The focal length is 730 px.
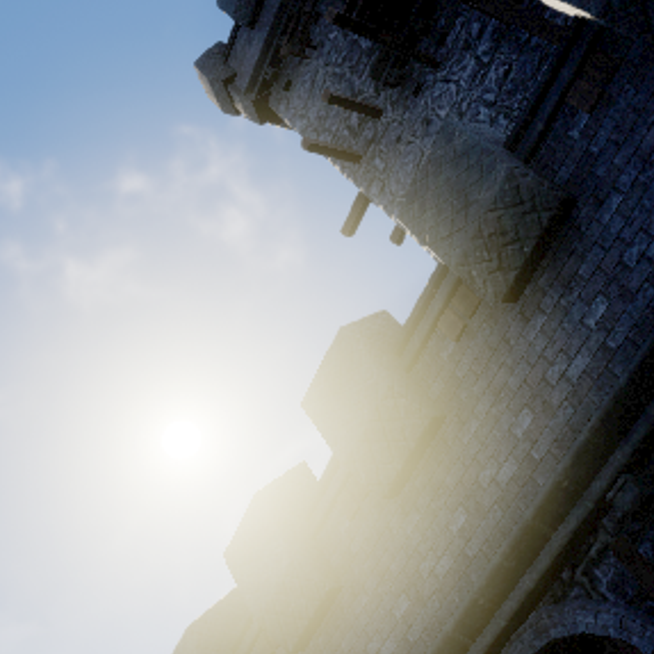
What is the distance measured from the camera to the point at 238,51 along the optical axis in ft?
70.8

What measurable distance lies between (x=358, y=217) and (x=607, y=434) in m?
12.6

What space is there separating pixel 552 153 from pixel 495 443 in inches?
129

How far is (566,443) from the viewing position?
7514mm

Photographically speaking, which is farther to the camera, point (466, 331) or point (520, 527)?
point (466, 331)

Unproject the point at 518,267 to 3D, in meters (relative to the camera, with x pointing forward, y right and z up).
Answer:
(7.68, 2.08, 0.66)

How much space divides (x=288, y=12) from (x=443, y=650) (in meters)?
16.9

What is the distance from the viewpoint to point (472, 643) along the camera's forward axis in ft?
28.2

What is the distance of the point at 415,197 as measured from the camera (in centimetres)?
857

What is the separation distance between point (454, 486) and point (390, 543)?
4.45 feet

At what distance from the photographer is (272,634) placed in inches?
420

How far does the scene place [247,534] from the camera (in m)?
11.0

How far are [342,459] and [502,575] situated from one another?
94.5 inches

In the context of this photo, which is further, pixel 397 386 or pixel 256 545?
pixel 256 545

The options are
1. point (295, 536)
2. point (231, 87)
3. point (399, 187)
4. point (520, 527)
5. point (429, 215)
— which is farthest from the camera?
point (231, 87)

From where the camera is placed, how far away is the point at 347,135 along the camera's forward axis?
59.8 feet

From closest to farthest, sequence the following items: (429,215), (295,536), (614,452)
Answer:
(614,452), (429,215), (295,536)

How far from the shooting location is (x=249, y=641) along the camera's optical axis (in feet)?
38.2

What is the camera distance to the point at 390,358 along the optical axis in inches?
370

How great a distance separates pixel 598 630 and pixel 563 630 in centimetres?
42

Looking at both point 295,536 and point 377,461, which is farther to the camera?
point 295,536

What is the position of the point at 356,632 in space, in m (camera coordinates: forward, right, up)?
(9.90, 0.44, -3.96)

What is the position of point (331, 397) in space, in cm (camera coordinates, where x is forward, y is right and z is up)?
(966, 10, -89)
